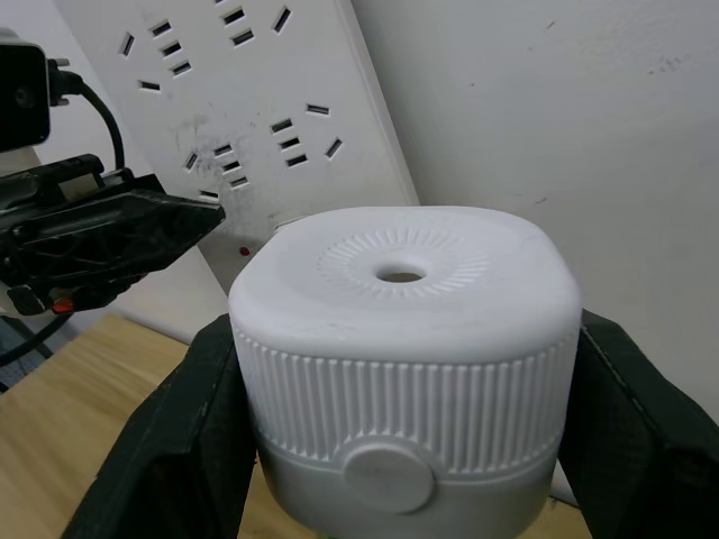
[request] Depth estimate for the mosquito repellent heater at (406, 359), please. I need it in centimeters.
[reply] 5.8 cm.
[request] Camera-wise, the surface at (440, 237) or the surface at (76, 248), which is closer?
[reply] The surface at (440, 237).
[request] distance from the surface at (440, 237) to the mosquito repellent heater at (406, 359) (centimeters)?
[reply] 3.9 cm.
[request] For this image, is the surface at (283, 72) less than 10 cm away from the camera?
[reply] No.
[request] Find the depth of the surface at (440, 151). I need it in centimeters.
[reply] 17.8 cm.
